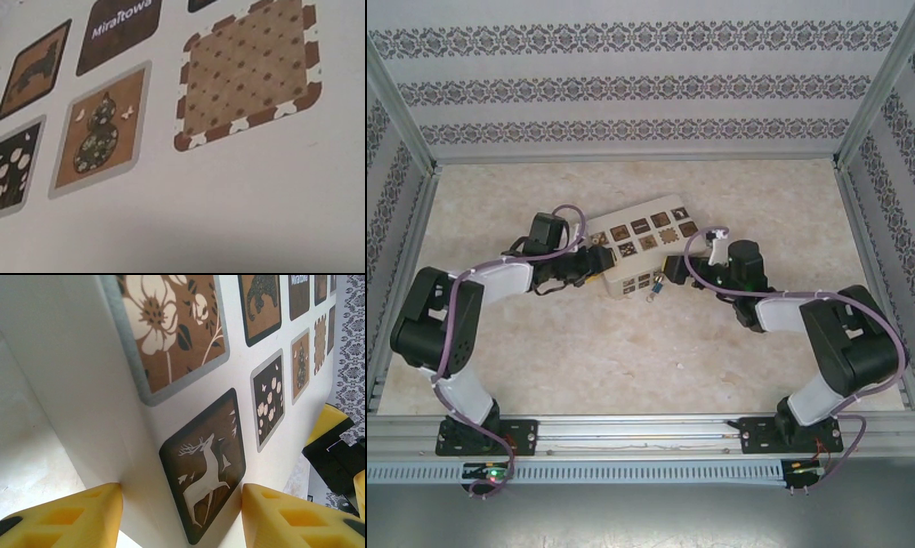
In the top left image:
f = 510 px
(1) When you look at this photo, can you tell me which of the two, pixel (x=187, y=173) or pixel (x=25, y=52), is positioned farther away from the camera that took it?
Solution: pixel (x=25, y=52)
(2) Tell me the distance from the viewpoint to pixel (x=231, y=30).
Solution: 13.7 cm
(3) Which is more close to camera, pixel (x=358, y=180) or pixel (x=219, y=144)?
Solution: pixel (x=358, y=180)
